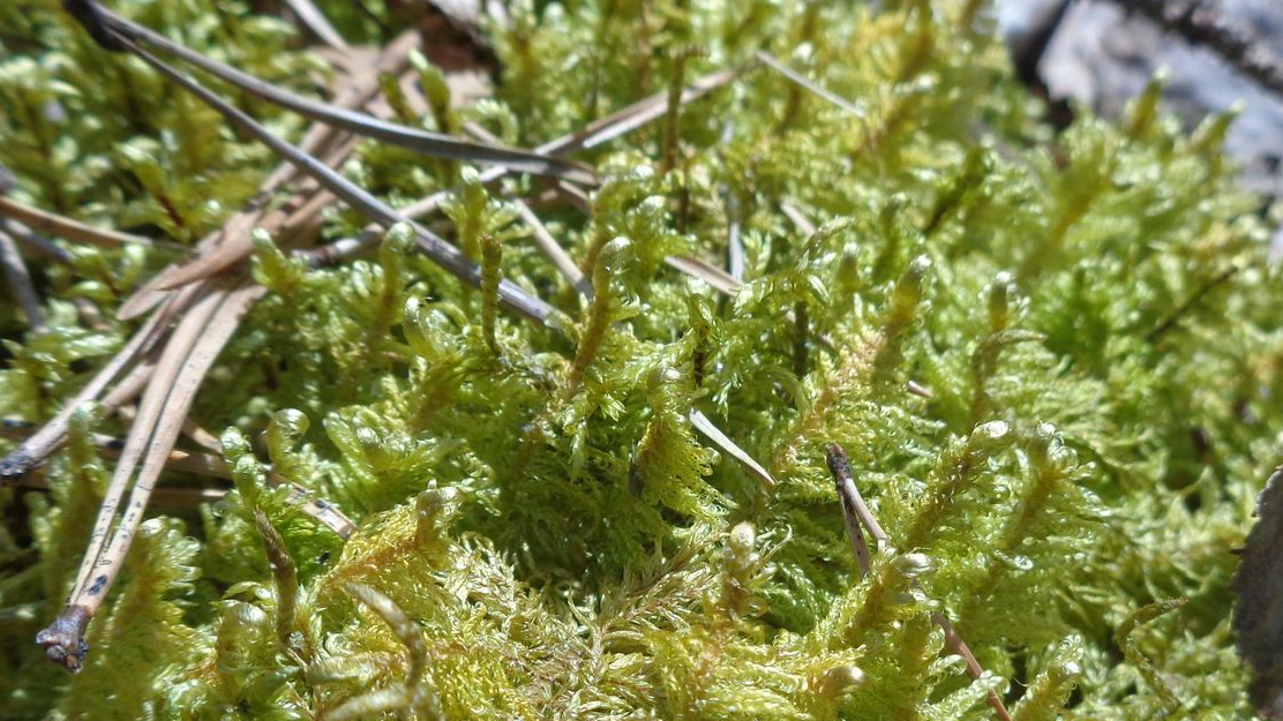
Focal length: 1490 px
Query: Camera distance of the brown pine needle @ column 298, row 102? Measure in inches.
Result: Approximately 4.8 in.
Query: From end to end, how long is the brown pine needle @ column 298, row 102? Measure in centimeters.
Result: Approximately 4.5 cm.
